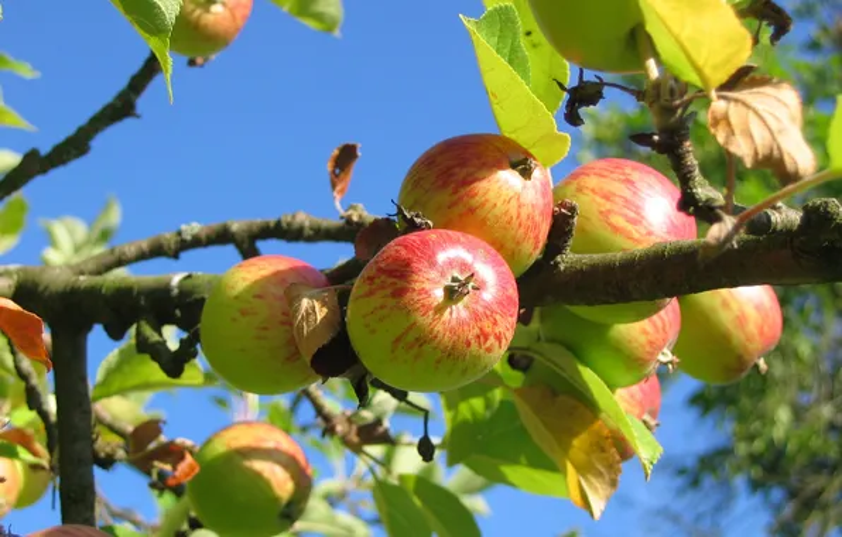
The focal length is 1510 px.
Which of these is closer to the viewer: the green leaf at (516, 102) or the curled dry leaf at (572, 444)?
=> The green leaf
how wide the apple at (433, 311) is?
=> 6.6 centimetres
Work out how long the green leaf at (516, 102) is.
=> 7.2 centimetres
